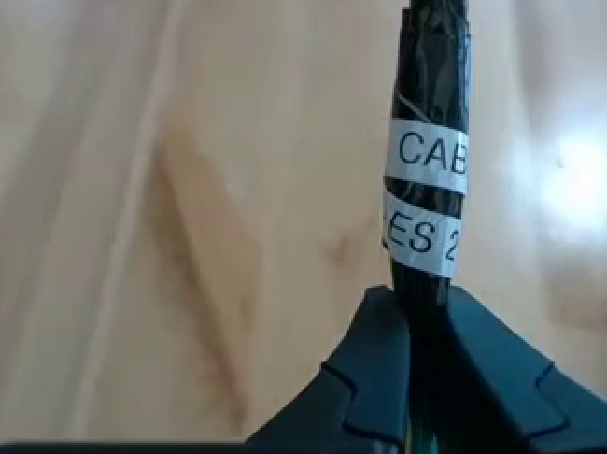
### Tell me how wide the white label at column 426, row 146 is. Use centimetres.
1.2 cm

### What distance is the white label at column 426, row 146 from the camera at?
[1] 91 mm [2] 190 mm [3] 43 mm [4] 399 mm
1

